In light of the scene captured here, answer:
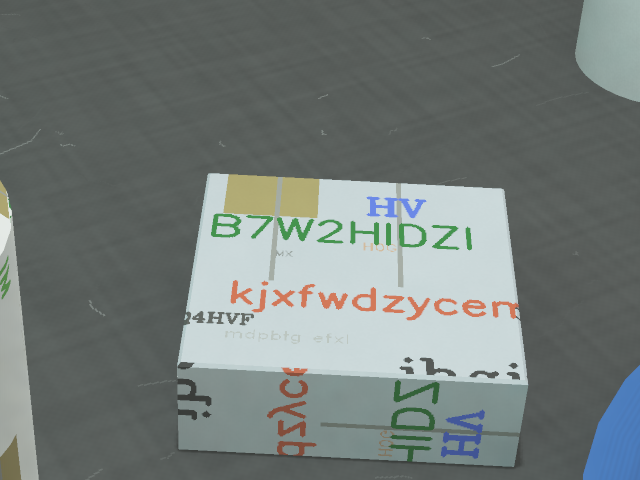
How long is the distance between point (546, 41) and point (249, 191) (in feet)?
0.580

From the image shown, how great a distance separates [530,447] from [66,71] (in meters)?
0.221

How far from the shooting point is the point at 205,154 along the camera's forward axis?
462 mm

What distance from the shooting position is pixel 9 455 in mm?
255

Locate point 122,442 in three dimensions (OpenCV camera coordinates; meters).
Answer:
(-0.048, 0.050, 0.360)

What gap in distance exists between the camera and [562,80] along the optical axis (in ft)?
1.670

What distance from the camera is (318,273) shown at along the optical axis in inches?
14.58

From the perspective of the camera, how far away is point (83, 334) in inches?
15.40

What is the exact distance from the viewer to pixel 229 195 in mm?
396

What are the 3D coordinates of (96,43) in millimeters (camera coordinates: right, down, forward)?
(-78, -69, 515)

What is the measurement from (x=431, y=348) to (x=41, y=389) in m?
0.101

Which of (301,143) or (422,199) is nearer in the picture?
(422,199)

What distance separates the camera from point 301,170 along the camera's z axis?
0.458 meters

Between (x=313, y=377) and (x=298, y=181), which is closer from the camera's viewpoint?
(x=313, y=377)

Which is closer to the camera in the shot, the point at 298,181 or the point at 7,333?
the point at 7,333

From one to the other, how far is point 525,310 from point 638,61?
126mm

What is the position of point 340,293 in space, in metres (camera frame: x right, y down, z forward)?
(0.005, 0.013, 0.364)

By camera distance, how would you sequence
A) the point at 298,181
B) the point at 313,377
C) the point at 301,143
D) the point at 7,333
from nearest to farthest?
the point at 7,333, the point at 313,377, the point at 298,181, the point at 301,143

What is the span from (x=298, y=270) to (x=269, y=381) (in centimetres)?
3.8

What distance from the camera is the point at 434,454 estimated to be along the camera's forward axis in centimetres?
35.6

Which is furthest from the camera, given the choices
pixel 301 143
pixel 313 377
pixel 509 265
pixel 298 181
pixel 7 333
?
pixel 301 143

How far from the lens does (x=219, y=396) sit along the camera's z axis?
0.347m

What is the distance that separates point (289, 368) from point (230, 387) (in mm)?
15
